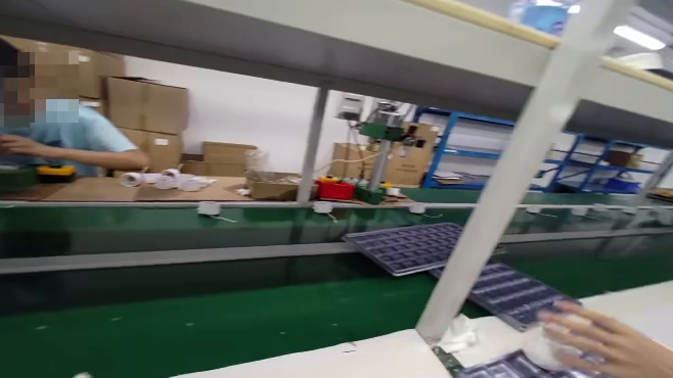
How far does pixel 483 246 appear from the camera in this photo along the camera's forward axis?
0.370 metres

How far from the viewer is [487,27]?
27.8 centimetres

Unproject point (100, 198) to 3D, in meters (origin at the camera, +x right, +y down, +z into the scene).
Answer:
(-0.648, 0.038, 0.914)

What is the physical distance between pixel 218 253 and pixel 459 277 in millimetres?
450

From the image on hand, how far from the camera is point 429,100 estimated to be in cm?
90.1

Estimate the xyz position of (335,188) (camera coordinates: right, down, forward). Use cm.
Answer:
(-0.1, 0.0, 108.5)

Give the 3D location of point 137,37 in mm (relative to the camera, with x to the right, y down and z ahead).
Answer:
(-465, -467, 834)

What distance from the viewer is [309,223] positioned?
3.617 feet

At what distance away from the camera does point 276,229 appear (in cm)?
110.7

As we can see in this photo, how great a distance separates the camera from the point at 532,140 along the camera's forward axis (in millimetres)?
327

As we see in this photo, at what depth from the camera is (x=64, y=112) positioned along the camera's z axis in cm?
119.5

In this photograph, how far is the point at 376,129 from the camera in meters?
1.109

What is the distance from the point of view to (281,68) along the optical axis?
2.821 ft
